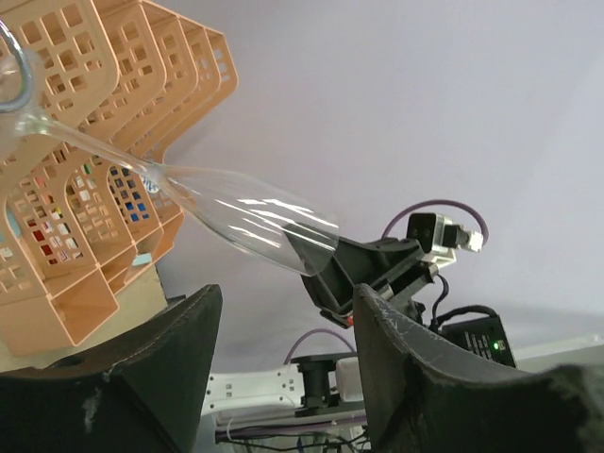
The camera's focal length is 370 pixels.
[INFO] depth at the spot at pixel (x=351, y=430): 734 millimeters.
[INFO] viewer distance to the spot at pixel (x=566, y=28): 586 millimeters.
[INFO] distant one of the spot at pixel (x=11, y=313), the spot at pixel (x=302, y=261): The spot at pixel (x=11, y=313).
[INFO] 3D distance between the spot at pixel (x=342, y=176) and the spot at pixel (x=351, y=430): 509 millimeters.
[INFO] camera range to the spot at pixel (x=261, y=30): 653 millimeters.
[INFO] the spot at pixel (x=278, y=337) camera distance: 781 millimeters.
